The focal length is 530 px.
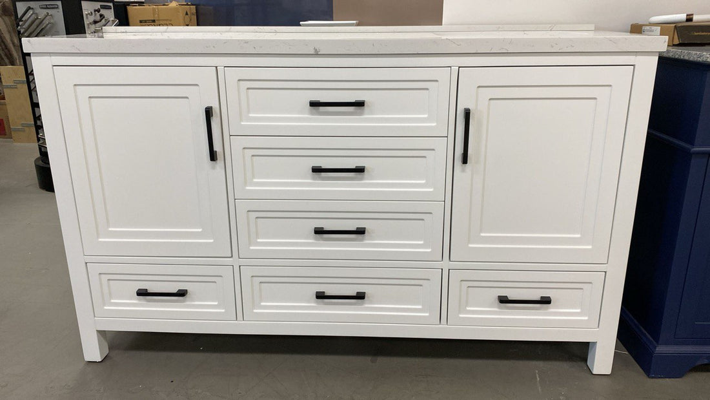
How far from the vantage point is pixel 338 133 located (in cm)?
139

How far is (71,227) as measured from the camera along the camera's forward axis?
1513 millimetres

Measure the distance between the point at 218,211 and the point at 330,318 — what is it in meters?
0.45

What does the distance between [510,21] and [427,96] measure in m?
0.67

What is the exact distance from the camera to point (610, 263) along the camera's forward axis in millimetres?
1459

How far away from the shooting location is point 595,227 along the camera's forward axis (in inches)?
56.4

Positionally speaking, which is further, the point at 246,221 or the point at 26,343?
the point at 26,343

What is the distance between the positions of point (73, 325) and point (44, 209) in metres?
1.47

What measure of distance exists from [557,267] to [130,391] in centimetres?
126

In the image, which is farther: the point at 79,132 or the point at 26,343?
the point at 26,343

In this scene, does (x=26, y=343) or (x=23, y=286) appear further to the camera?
(x=23, y=286)

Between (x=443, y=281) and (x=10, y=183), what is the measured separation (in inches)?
129

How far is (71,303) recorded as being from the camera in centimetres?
203

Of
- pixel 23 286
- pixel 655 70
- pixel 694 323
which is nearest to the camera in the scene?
pixel 655 70

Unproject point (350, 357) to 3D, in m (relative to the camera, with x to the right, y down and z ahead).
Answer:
(-0.01, 0.50, 1.67)

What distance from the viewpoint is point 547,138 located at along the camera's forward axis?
1368 mm

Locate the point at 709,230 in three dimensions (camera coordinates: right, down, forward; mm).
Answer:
(961, 82, 1436)

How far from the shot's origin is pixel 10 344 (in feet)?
5.77

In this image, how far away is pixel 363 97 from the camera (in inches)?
53.6

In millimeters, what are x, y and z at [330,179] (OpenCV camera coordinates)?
(-67, -54, 1438)

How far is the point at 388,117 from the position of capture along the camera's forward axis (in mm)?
1373

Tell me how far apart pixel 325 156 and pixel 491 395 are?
0.82 meters

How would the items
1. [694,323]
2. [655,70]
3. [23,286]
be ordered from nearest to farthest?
[655,70] < [694,323] < [23,286]
